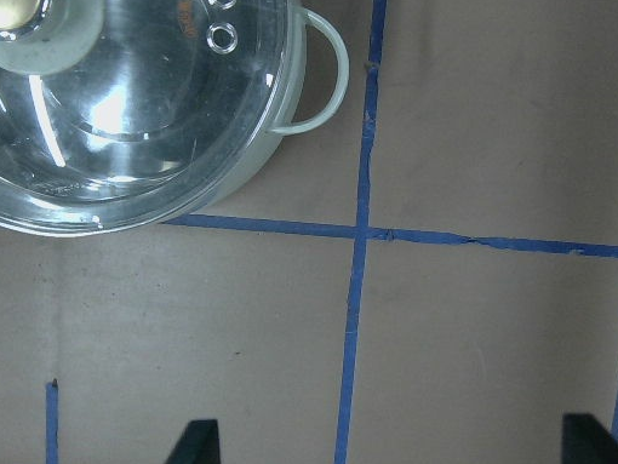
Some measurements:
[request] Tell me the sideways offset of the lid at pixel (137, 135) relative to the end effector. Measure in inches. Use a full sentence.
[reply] The side-to-side move that centers the gripper on the lid at pixel (137, 135) is 6.0 inches left.
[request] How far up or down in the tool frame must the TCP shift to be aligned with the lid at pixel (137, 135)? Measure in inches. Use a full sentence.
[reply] In the gripper's own frame, the vertical correction needed to align with the lid at pixel (137, 135) is 3.9 inches up.
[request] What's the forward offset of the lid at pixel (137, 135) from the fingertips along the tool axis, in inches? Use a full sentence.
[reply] To be level with the lid at pixel (137, 135), the gripper must still advance 8.9 inches.
